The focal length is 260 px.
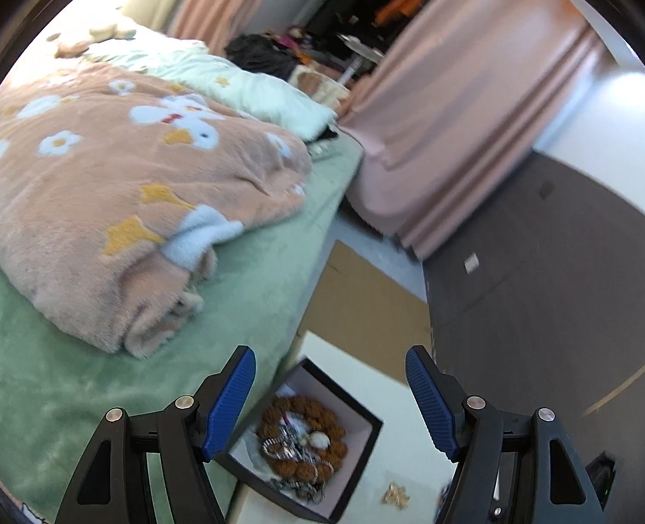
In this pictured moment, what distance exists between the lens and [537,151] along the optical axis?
45.04 inches

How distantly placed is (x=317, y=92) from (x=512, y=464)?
6.496ft

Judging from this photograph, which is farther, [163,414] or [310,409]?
[310,409]

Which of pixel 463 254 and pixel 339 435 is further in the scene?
pixel 463 254

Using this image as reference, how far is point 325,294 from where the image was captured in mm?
1077

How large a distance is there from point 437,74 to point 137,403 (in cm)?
166.3

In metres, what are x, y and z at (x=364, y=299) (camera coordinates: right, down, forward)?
(0.192, 0.169, 1.194)

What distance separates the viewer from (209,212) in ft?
0.90

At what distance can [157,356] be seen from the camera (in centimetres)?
20.2

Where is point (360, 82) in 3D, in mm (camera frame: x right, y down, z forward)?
(209, -1040, 1263)

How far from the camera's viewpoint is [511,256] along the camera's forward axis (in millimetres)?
1031

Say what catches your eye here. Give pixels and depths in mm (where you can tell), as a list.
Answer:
- bed (69, 367)
- peach blanket (112, 196): 187 mm
- open black jewelry box (352, 466): 182 mm
- brown beaded bracelet (331, 449)
- small gold ornament (394, 494): 210 mm
- silver chain necklace (292, 449)

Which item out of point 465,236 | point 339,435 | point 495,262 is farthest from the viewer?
point 465,236

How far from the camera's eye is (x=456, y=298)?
1271 millimetres

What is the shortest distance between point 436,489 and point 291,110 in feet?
2.93

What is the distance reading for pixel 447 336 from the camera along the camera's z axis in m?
1.16

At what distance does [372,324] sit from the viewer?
1.10 meters

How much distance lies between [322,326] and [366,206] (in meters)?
0.83
